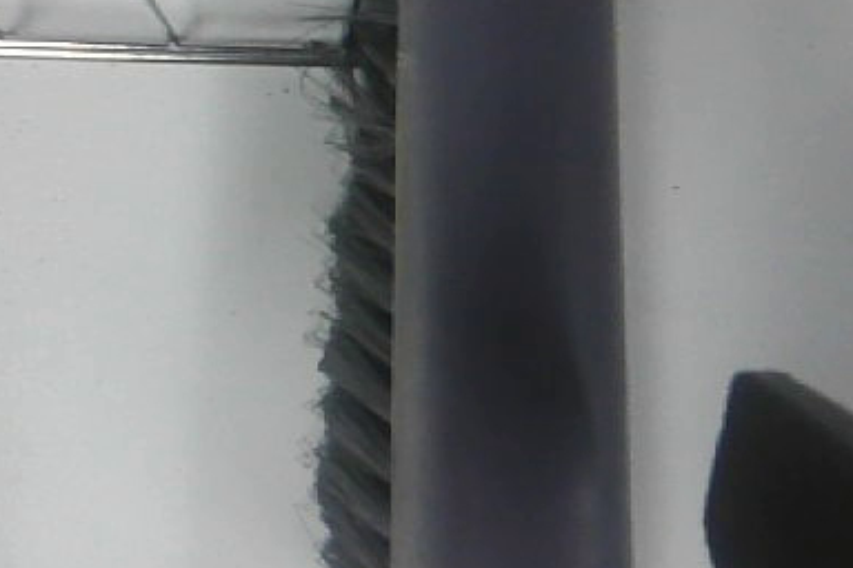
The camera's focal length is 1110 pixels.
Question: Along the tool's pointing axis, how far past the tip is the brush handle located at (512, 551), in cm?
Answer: 1.6 centimetres

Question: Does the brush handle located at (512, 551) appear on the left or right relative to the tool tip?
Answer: Right

